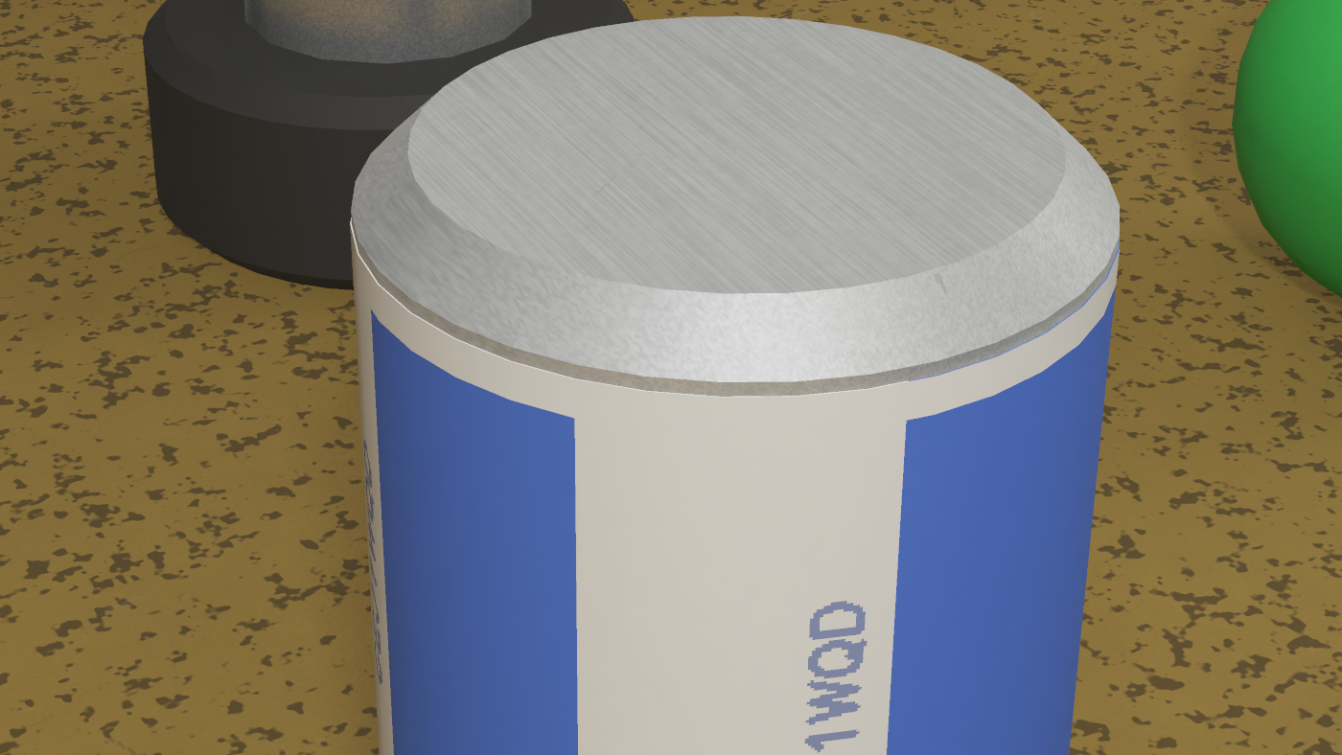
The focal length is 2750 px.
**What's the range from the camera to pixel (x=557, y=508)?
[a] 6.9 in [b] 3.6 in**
[a]

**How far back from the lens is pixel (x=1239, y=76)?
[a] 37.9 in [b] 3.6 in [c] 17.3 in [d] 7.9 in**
[c]

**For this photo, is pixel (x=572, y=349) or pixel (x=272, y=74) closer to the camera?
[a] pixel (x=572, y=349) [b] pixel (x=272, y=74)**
[a]

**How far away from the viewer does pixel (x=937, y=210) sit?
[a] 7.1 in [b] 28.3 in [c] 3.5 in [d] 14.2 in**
[a]

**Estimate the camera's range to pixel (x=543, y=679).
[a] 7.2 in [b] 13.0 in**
[a]

